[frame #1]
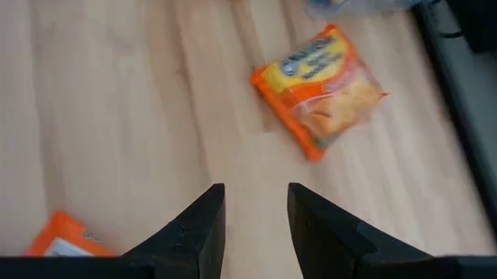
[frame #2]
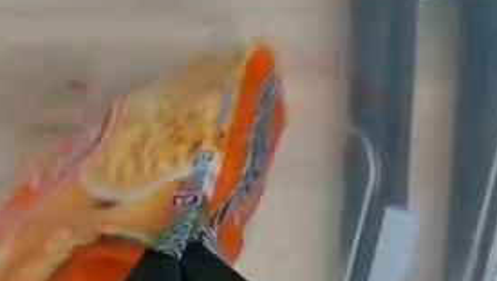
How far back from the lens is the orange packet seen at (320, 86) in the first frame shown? In camera coordinates, the orange packet seen at (320, 86) in the first frame shown has a depth of 13.0 in.
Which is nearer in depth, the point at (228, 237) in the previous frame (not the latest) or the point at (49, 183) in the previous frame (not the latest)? Comparing the point at (228, 237) in the previous frame (not the latest) with the point at (49, 183) in the previous frame (not the latest), the nearer to the camera is the point at (49, 183) in the previous frame (not the latest).
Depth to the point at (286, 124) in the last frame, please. The z-distance from the camera to the point at (286, 124) in the last frame is 10.9 in.
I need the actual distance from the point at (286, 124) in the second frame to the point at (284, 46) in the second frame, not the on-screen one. The distance separating the point at (286, 124) in the second frame and the point at (284, 46) in the second frame is roughly 1.4 in.
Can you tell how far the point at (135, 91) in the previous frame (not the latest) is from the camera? The estimated depth of the point at (135, 91) in the previous frame (not the latest) from the camera is 11.0 in.
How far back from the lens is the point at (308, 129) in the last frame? The range from the camera to the point at (308, 129) in the last frame is 11.0 in.
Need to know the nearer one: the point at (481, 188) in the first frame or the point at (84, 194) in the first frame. Between the point at (481, 188) in the first frame and the point at (84, 194) in the first frame, the one that comes first in depth is the point at (84, 194) in the first frame.
